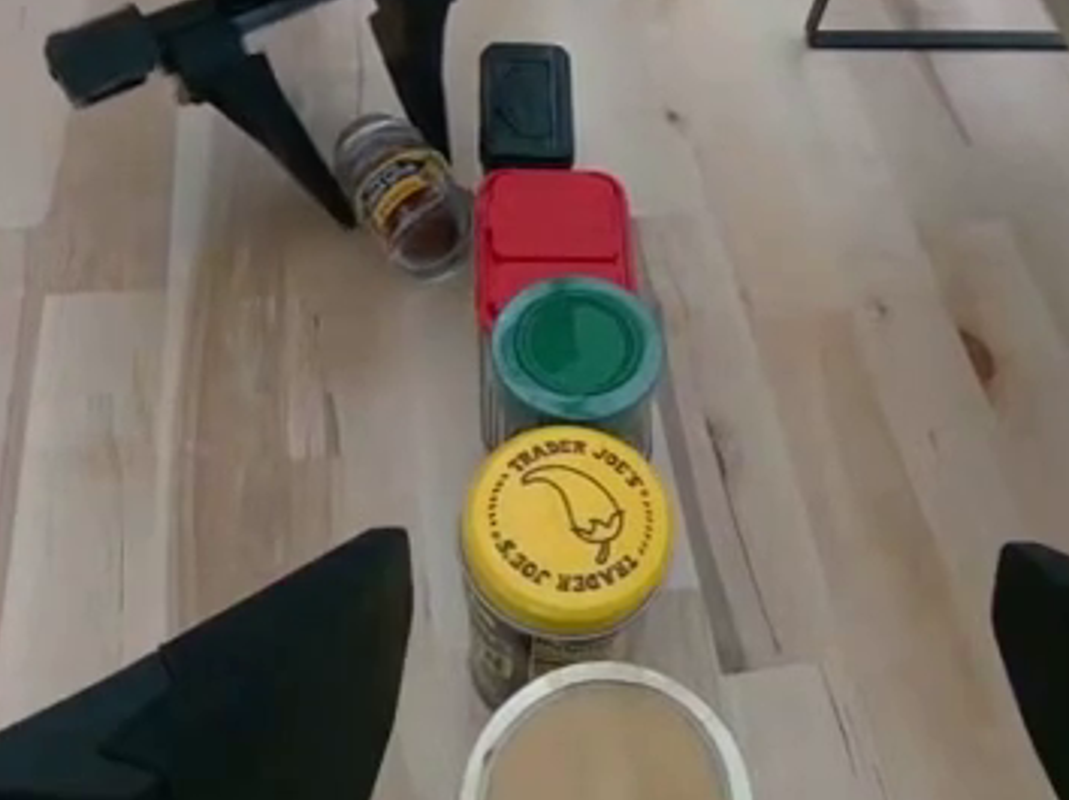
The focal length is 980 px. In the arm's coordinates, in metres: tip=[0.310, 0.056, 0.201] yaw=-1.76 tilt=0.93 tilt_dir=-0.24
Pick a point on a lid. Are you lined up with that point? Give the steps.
Lid: pixel (569, 511)
Spot straight below the gripper: (637, 780)
Error right in the picture ≈ -0.015 m
Error up in the picture ≈ 0.057 m
Picture right, in the arm's axes = (cos(yaw), sin(yaw)) = (cos(-1.76), sin(-1.76)) = (-0.188, -0.982)
Picture up, in the arm's axes = (-sin(yaw), cos(yaw)) = (0.982, -0.188)
Move = error right × picture right + error up × picture up = -0.015 × (-0.188, -0.982) + 0.057 × (0.982, -0.188) = (0.059, 0.004) m
New position = tip + move = (0.310, 0.056) + (0.059, 0.004) = (0.369, 0.060) m
Distance to move = √(0.059² + 0.004²) = 0.059 m
Lined up (within 0.02 m)? 0.059 ≥ 0.02, so no
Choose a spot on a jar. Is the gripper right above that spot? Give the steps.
Jar: pixel (394, 173)
Spot straight below the gripper: (637, 780)
Error right in the picture ≈ -0.083 m
Error up in the picture ≈ 0.227 m
Picture right, in the arm's axes = (cos(yaw), sin(yaw)) = (cos(-1.76), sin(-1.76)) = (-0.188, -0.982)
Picture up, in the arm's axes = (-sin(yaw), cos(yaw)) = (0.982, -0.188)
Move = error right × picture right + error up × picture up = -0.083 × (-0.188, -0.982) + 0.227 × (0.982, -0.188) = (0.239, 0.039) m
New position = tip + move = (0.310, 0.056) + (0.239, 0.039) = (0.549, 0.095) m
Distance to move = √(0.239² + 0.039²) = 0.242 m
Lined up (within 0.02 m)? 0.242 ≥ 0.02, so no
